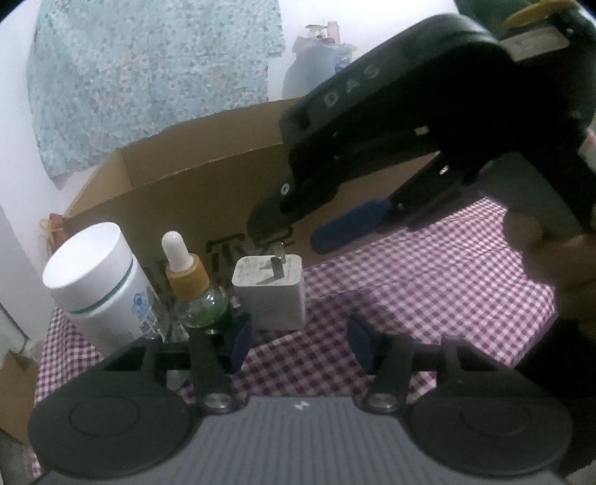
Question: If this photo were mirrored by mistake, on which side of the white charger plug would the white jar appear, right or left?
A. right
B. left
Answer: A

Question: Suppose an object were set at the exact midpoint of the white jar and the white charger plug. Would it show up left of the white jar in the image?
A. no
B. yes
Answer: A

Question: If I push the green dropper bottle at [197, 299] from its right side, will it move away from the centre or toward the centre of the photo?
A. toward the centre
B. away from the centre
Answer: B

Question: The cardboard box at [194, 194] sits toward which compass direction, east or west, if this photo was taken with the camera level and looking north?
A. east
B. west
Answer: B

